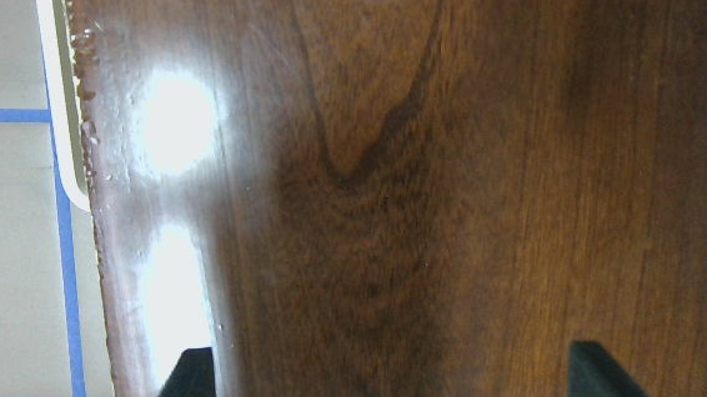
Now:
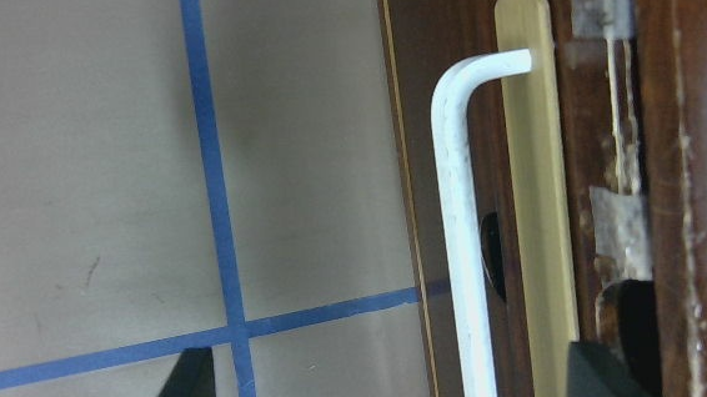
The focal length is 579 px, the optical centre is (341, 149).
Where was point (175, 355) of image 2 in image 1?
[11, 123]
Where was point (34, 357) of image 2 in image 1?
out of view
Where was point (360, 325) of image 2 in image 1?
hidden
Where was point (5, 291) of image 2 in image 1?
out of view
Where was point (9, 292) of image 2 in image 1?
out of view
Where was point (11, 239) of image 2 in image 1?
out of view
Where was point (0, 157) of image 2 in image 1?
out of view
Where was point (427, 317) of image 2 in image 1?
hidden
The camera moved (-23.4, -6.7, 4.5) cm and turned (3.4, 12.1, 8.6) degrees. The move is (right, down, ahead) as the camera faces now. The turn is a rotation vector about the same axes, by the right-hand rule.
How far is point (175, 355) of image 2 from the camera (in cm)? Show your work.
Match in image 1: (11, 123)
Lens distortion: small
Corrected for the turn = (11, 123) rotated by (-3.4, -12.1, -8.6) degrees = (-174, 224)
Disparity in x = -174 − 175 = -349 px
Pixels from centre = -174 − 341 = -515 px
Depth = (focal length × move right − pixels from centre × move ahead) / disparity = (579 × (-23.4) − (-515) × 4.5) / (-349) = (-13548.6 − (-2317.5)) / (-349) = -11231.1 / (-349) = 32.2 cm
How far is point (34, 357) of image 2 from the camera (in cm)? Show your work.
Match in image 1: out of view, so can't triangulate
Depth by eye ≈ 30.4 cm
